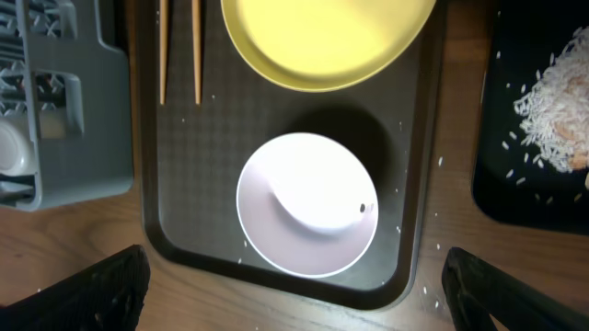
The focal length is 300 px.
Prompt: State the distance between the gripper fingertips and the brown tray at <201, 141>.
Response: The gap is 25.5 cm.

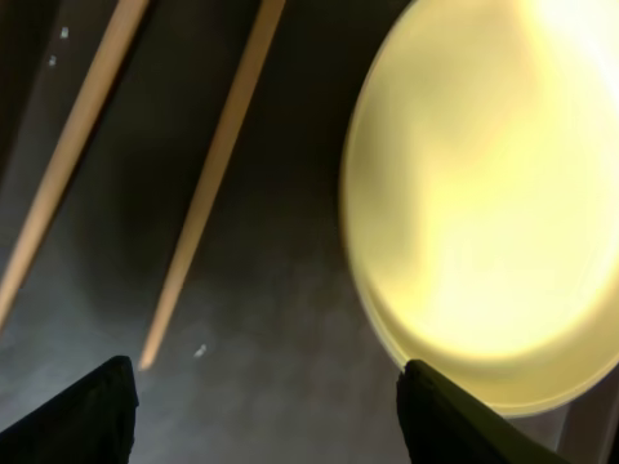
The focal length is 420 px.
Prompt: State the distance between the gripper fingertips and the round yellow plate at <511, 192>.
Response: The gap is 15.2 cm.

